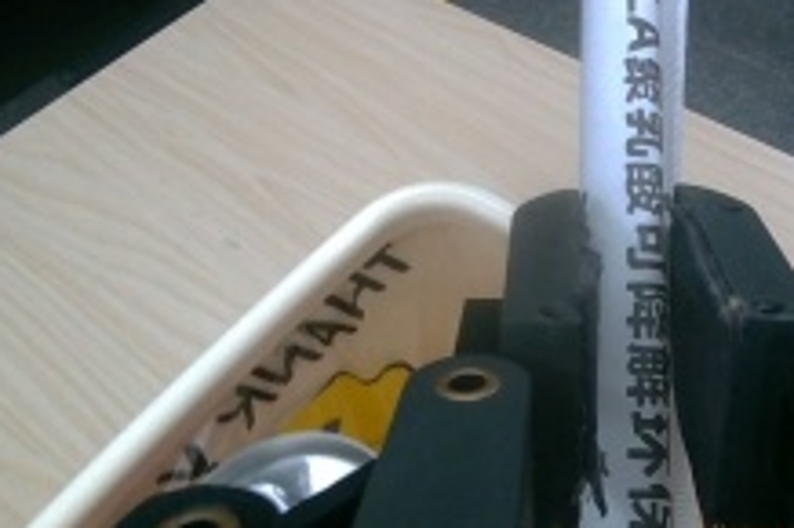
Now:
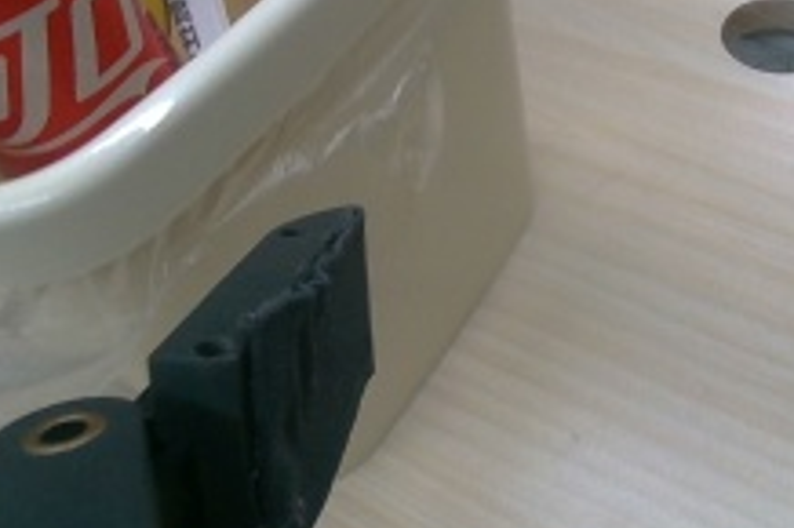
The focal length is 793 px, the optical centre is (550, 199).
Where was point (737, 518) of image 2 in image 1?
out of view
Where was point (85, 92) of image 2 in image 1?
out of view
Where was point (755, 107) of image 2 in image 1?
out of view
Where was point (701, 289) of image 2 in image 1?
out of view
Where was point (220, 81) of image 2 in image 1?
out of view
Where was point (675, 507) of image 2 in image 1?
out of view
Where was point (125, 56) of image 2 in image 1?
out of view
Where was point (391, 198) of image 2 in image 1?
out of view
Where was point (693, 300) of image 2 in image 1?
out of view
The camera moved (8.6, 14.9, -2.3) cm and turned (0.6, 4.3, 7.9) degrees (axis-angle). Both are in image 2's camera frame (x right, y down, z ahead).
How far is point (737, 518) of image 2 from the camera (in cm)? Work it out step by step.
In image 1: out of view, so can't triangulate
Estimated depth ≈ 21.9 cm
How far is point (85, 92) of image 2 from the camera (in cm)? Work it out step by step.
In image 1: out of view, so can't triangulate
Estimated depth ≈ 19.4 cm
